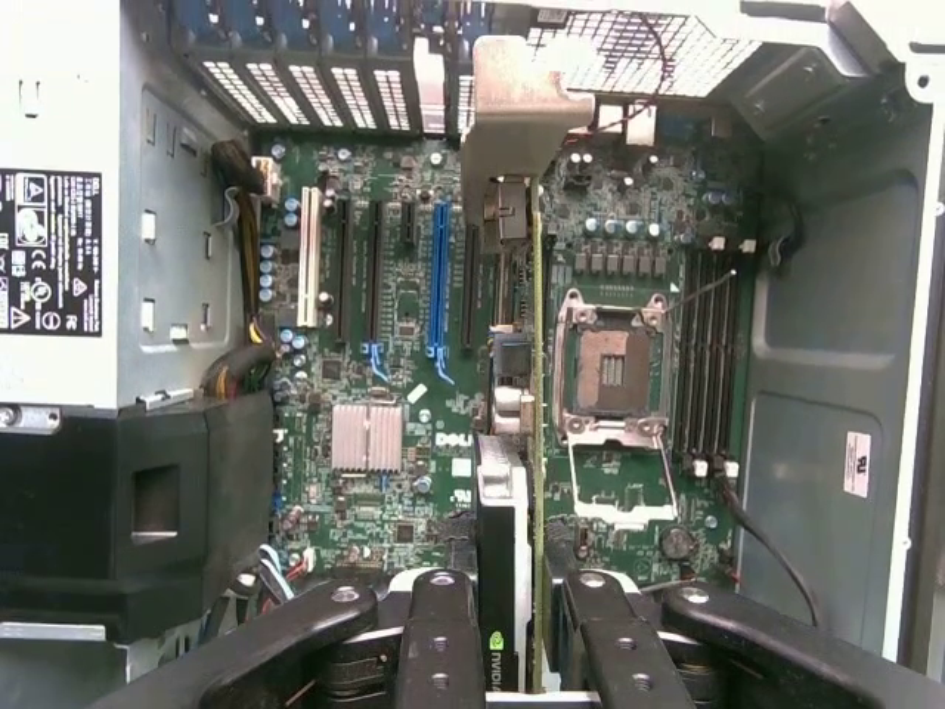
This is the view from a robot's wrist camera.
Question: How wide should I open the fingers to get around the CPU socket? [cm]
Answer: 7.7

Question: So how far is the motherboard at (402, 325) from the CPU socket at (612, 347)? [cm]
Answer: 13.7

